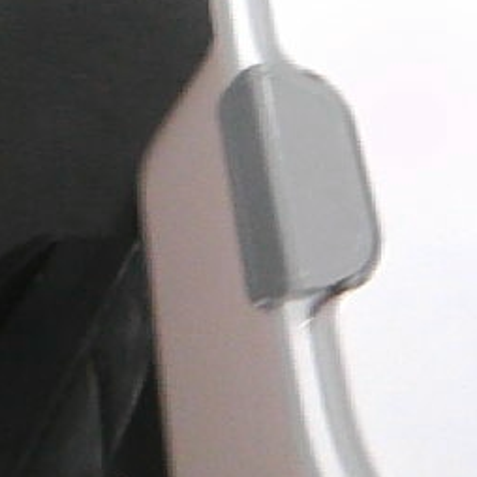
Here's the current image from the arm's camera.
| the grey latch at x=297, y=173 aperture needed | 3.6 cm. |
| the grey latch at x=297, y=173 camera distance | 24.6 cm. |
